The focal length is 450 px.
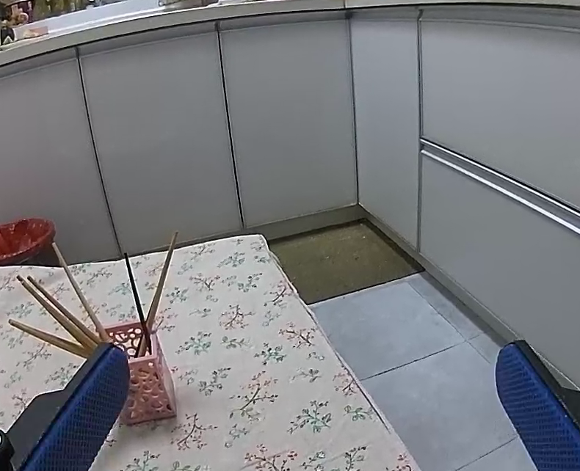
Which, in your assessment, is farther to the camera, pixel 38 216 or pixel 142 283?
pixel 38 216

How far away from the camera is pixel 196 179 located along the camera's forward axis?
51.94 inches

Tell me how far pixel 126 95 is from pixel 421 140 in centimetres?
79.2

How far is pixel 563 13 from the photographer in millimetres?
539

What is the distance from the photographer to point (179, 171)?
129.1cm

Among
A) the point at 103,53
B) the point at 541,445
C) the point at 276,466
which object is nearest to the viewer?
the point at 541,445

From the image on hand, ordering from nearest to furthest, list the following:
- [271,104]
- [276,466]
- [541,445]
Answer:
[541,445] → [276,466] → [271,104]

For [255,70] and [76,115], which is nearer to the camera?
[76,115]

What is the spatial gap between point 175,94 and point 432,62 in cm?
69.1

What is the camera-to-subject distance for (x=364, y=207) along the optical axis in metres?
1.48

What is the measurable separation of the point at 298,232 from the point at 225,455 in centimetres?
110.2

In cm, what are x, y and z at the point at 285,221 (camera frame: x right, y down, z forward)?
(-1.6, -4.4, 147.6)

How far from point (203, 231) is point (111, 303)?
2.302 ft

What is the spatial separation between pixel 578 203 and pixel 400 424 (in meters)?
0.52

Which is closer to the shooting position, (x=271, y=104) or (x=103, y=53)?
(x=103, y=53)

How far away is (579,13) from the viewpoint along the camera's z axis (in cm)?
50.8

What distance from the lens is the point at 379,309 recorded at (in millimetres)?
1139

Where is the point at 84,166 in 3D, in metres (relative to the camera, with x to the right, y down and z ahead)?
(-0.592, -0.192, 1.195)

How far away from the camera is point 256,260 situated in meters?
0.79

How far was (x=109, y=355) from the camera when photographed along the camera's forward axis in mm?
102

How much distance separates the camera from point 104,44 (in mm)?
1073

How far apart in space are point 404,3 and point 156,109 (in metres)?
0.72

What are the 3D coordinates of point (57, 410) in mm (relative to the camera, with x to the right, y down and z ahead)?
(-49, 36, 81)
